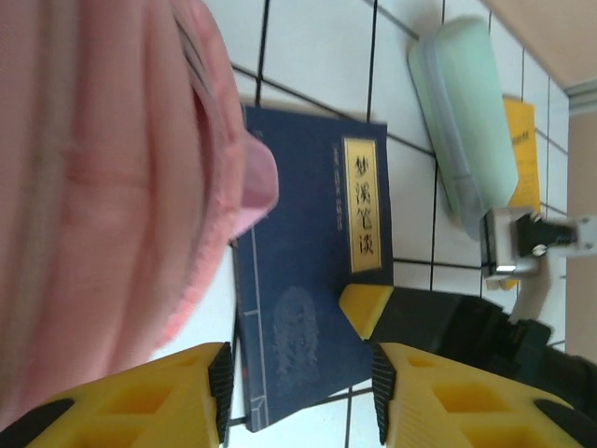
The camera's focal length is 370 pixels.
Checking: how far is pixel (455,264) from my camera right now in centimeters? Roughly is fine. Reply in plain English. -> Along the camera's viewing axis, pixel (455,264) is 36 centimetres out.
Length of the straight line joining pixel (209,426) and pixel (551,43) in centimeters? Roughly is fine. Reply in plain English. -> The Euclidean distance from pixel (209,426) to pixel (551,43) measures 66 centimetres.
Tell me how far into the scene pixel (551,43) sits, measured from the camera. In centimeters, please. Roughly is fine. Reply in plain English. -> The z-distance from the camera to pixel (551,43) is 52 centimetres.
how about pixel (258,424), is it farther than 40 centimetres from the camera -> No.
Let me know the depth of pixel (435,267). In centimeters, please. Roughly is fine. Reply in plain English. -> Seen from the camera, pixel (435,267) lies at a depth of 34 centimetres.
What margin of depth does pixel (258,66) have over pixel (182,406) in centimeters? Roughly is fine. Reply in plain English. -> The depth gap between pixel (182,406) and the farther pixel (258,66) is 16 centimetres.
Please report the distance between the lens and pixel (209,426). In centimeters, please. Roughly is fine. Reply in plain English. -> In this image, the depth of pixel (209,426) is roughly 7 centimetres.
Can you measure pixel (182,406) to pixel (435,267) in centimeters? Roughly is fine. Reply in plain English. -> Pixel (182,406) and pixel (435,267) are 31 centimetres apart.
